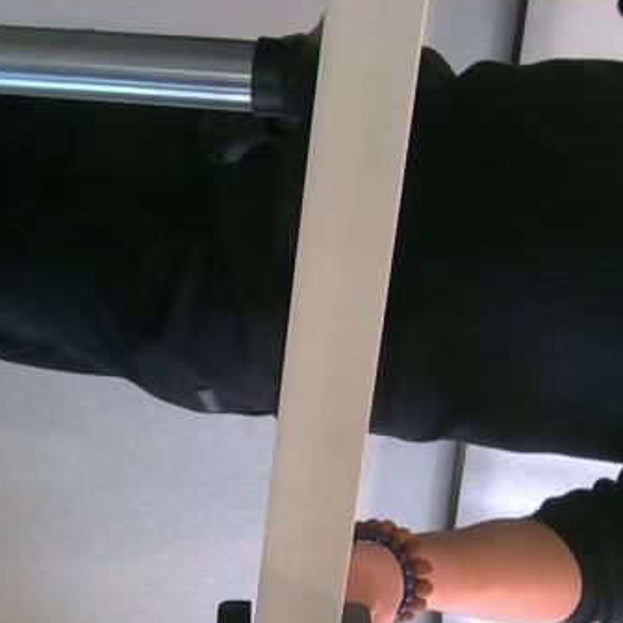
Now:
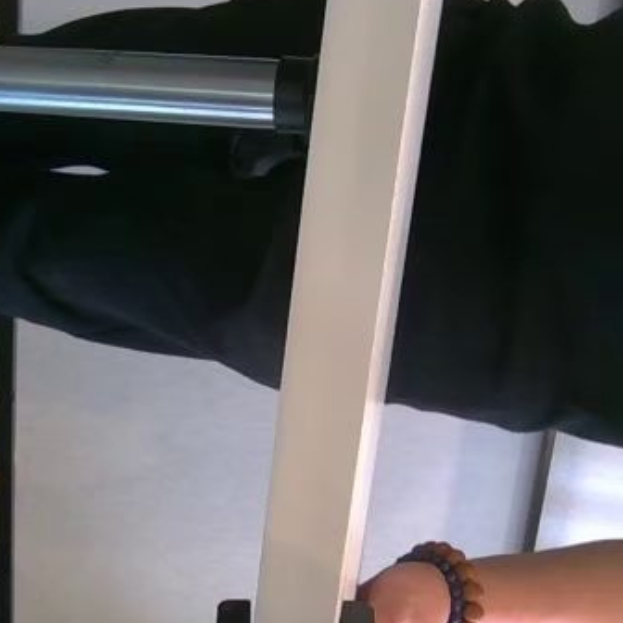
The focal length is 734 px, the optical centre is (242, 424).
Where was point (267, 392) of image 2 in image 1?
[190, 416]
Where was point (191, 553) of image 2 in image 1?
[125, 577]
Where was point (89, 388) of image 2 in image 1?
[22, 417]
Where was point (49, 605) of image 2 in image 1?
out of view
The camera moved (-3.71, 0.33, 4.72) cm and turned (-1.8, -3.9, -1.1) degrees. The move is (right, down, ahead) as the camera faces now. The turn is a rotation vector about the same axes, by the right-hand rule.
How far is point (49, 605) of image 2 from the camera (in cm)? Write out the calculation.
In image 1: out of view, so can't triangulate
Estimated depth: about 147.9 cm
